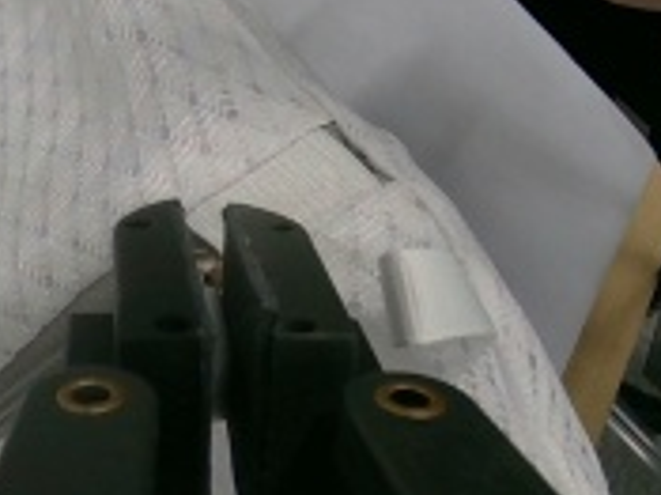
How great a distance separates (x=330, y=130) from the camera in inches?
6.62

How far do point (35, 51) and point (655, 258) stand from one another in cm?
25.9

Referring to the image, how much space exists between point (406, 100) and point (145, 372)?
0.194 m

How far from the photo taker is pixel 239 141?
0.531ft

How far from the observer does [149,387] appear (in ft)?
0.249

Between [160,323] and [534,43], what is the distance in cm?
26.4

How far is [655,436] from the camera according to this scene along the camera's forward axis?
1383 millimetres

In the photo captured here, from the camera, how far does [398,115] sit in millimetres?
256

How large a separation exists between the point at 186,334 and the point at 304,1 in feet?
0.628

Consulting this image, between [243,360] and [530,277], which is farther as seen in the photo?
[530,277]

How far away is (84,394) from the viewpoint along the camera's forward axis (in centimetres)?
7.5

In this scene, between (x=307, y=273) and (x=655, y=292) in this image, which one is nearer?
(x=307, y=273)

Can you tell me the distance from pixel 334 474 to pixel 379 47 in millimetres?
202

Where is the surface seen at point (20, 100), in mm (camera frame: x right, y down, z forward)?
(-60, -29, 154)

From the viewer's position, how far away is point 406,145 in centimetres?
25.3

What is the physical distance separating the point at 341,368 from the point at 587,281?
0.208 m

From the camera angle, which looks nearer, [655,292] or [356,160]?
[356,160]

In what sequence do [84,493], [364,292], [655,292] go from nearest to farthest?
[84,493]
[364,292]
[655,292]

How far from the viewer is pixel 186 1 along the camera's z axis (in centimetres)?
16.9

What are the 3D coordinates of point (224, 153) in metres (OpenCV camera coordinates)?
(-0.021, -0.018, 0.161)

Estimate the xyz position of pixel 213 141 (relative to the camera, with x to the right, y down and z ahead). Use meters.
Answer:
(-0.023, -0.021, 0.161)

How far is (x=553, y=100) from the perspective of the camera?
1.023 ft

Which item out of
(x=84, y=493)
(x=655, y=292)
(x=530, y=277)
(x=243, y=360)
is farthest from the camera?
(x=655, y=292)
